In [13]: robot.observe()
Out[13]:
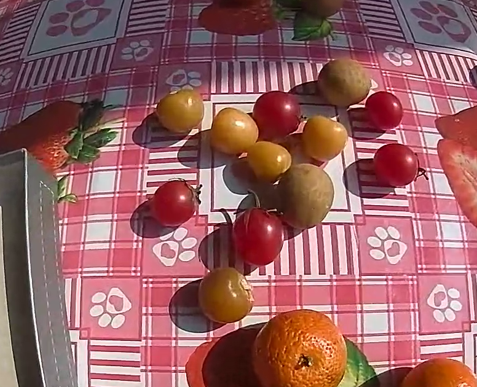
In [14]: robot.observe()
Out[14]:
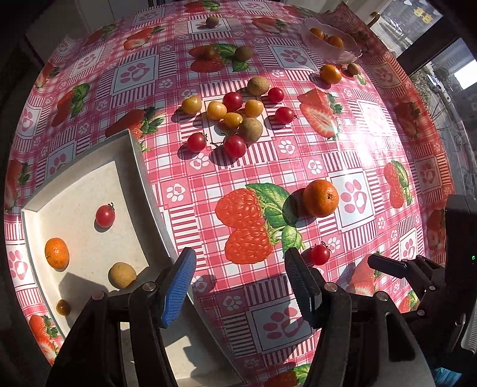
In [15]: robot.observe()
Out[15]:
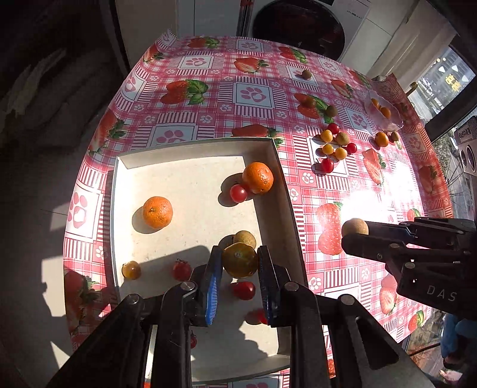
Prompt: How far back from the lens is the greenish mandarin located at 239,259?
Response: 111 mm

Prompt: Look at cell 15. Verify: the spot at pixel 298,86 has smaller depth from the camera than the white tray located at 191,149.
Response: No

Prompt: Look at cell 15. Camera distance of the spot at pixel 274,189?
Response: 243 mm

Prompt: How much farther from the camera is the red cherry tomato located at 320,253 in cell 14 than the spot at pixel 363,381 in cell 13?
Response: 26 mm

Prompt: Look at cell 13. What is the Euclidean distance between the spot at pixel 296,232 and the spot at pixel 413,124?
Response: 96 mm

